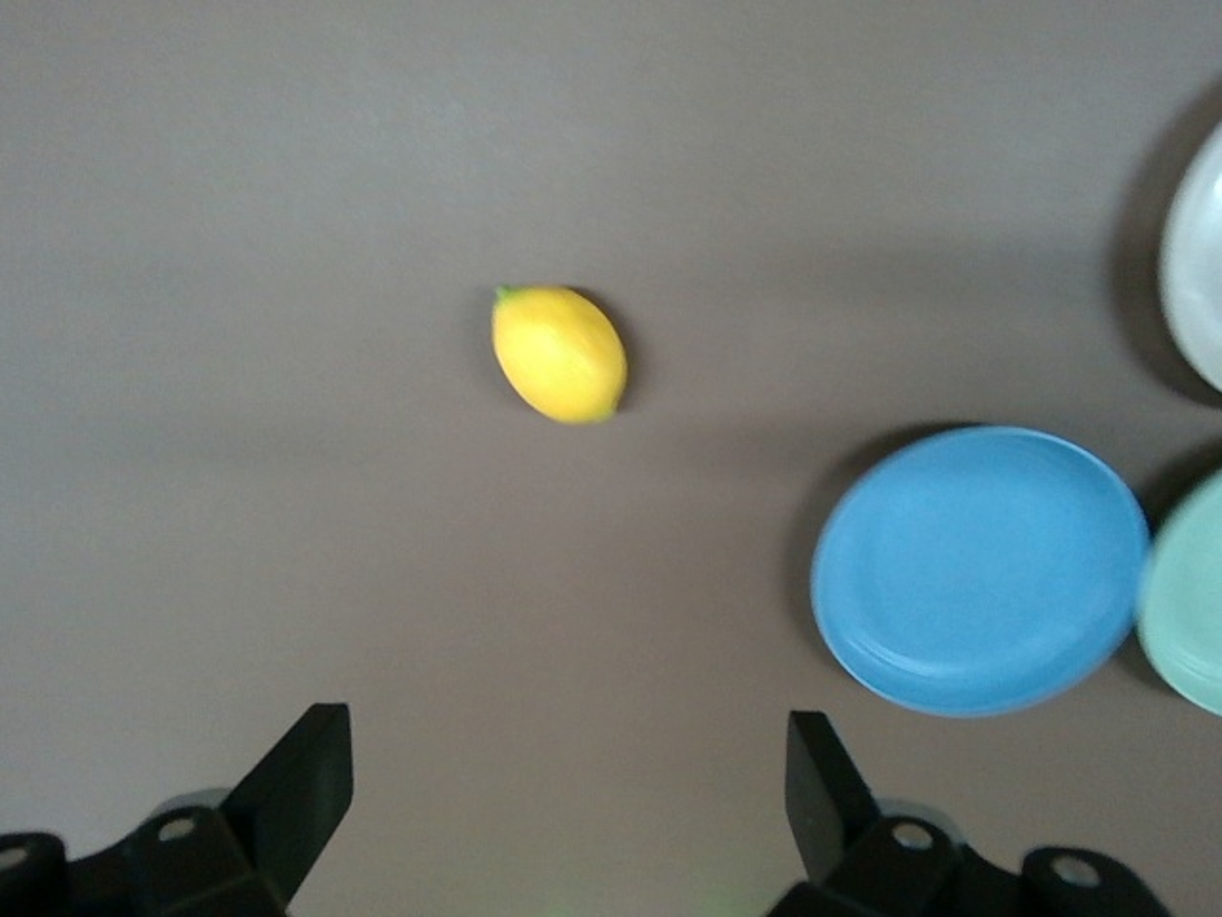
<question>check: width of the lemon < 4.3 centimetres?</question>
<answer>No</answer>
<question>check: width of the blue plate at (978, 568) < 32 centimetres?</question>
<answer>Yes</answer>
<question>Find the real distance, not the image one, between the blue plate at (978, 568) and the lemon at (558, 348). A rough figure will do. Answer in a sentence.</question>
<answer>A straight line from the blue plate at (978, 568) to the lemon at (558, 348) would be 30 centimetres long.</answer>
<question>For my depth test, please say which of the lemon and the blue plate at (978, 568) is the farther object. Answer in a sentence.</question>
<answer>Of the lemon and the blue plate at (978, 568), the more distant from the viewpoint is the blue plate.</answer>
